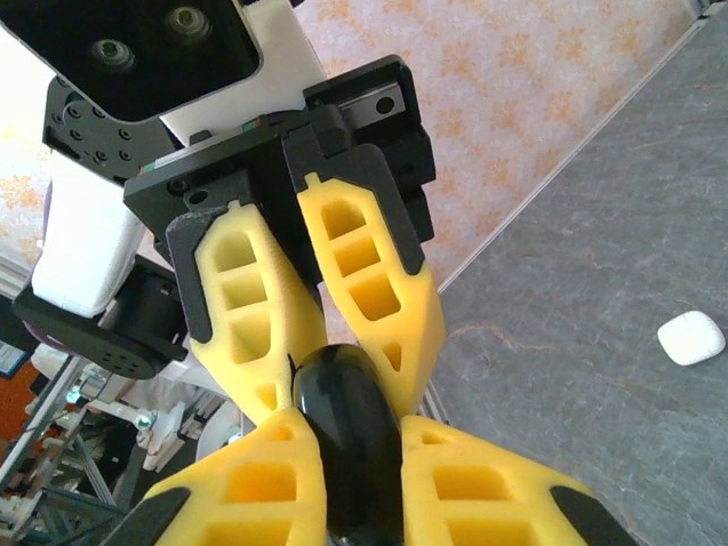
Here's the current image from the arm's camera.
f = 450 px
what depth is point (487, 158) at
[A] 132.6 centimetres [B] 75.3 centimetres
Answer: B
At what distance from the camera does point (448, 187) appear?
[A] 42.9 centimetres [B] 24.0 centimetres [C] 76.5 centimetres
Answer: C
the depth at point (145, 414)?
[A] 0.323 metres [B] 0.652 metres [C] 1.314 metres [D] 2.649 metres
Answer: C
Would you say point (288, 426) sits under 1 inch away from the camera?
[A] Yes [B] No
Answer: B
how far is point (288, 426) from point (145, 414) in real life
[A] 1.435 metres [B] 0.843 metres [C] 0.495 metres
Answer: A
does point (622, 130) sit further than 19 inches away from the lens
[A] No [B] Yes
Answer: B
